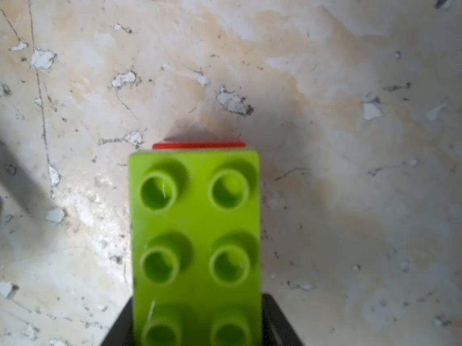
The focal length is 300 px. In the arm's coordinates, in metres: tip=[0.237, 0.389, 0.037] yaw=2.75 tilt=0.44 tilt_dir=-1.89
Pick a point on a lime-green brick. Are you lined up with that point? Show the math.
Lime-green brick: at (194, 190)
Where the gripper would land: (193, 311)
Error right in the picture: about 0.001 m
Error up in the picture: about 0.039 m
Picture right, in the arm's axes = (cos(yaw), sin(yaw)) = (cos(2.75), sin(2.75)) = (-0.924, 0.382)
Picture up, in the arm's axes = (-sin(yaw), cos(yaw)) = (-0.382, -0.924)
Move = error right * picture right + error up * picture up = 0.001 * (-0.924, 0.382) + 0.039 * (-0.382, -0.924) = (-0.016, -0.036) m
Target = tip + move = (0.237, 0.389) + (-0.016, -0.036) = (0.221, 0.353) m
Length of the move = sqrt((-0.016)^2 + (-0.036)^2) = 0.039 m
Lined up (within 0.02 m)? 0.039 >= 0.02, so no
